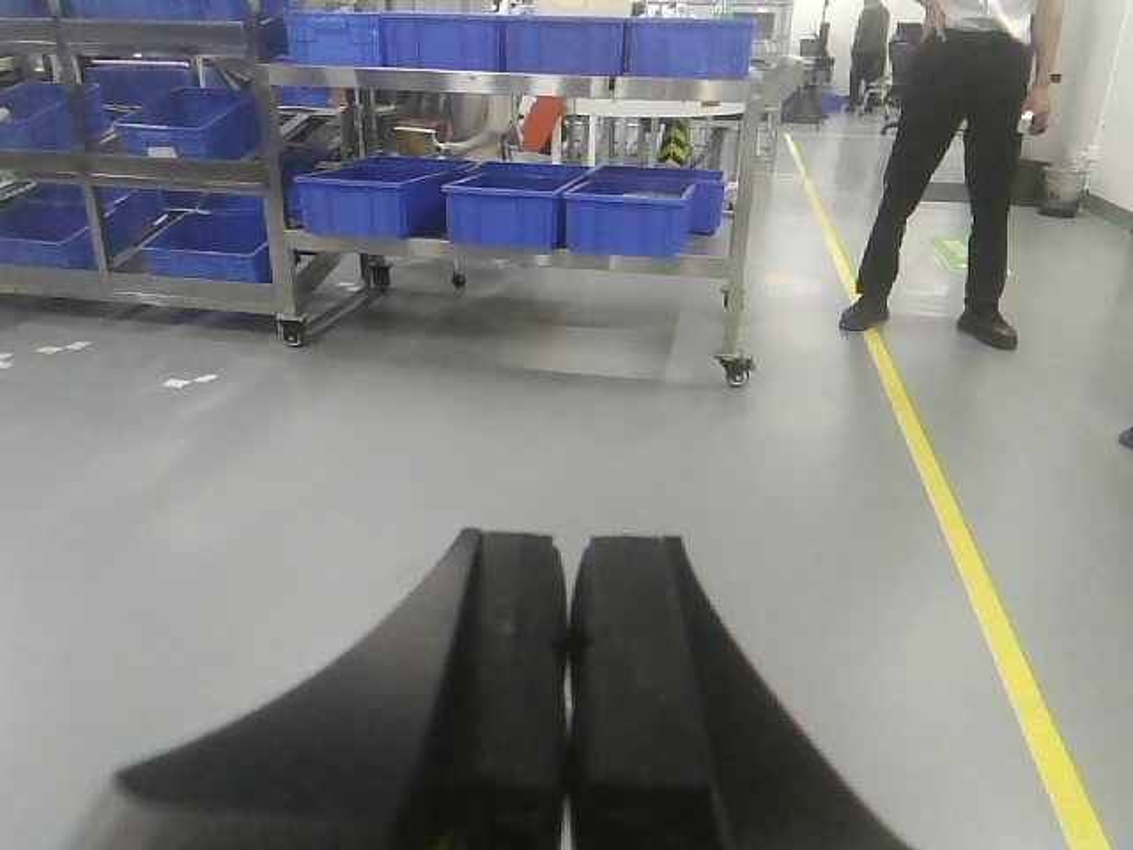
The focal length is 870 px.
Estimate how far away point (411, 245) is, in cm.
260.7
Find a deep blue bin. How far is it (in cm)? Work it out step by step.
Location: (701, 48)
Endpoints: (627, 48), (751, 48)
Size in pixels = 751 - 627 = 124 px
Physical size: about 32.5 cm
Distance = focal length * physical size / size in pixels = 870 * 32.5 / 124 = 228.0 cm
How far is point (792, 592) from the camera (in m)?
1.690
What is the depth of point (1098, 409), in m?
2.515
